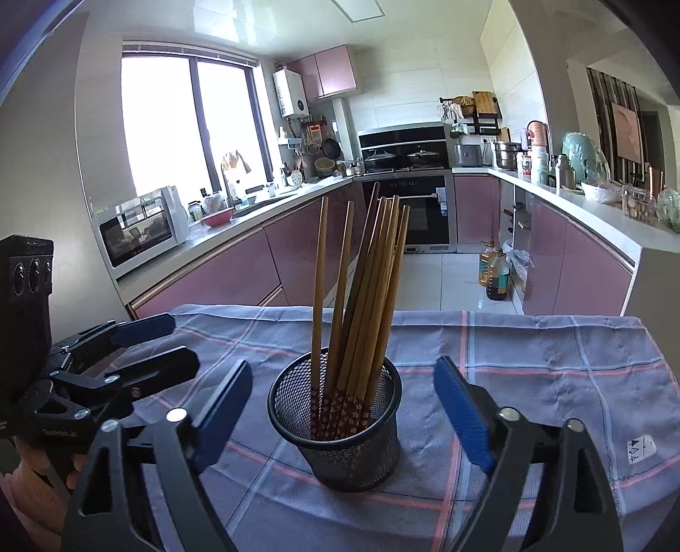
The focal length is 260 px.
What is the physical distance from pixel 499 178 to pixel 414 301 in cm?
114.5

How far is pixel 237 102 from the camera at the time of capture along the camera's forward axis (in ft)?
5.45

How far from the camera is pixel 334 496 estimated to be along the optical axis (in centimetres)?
16.8

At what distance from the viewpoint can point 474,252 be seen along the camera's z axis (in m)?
2.17

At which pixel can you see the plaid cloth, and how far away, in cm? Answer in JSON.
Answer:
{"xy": [552, 361], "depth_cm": 22.1}

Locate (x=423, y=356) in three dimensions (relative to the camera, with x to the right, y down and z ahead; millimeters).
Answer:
(95, 73, 287)

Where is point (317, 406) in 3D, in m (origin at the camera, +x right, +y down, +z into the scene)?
(-0.019, 0.087, 0.187)

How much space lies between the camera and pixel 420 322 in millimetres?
335

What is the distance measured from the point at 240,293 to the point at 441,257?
1.83 m

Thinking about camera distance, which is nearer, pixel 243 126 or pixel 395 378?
pixel 395 378

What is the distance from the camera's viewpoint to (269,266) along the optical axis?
119.6 centimetres

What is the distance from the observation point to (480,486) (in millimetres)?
142

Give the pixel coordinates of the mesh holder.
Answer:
(352, 464)

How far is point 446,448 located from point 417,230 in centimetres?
228.1

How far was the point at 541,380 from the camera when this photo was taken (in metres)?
0.21

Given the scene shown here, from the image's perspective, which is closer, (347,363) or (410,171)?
(347,363)

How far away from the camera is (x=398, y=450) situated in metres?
0.19

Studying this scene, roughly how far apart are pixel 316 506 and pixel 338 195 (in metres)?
2.14

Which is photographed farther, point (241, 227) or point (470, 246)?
point (470, 246)
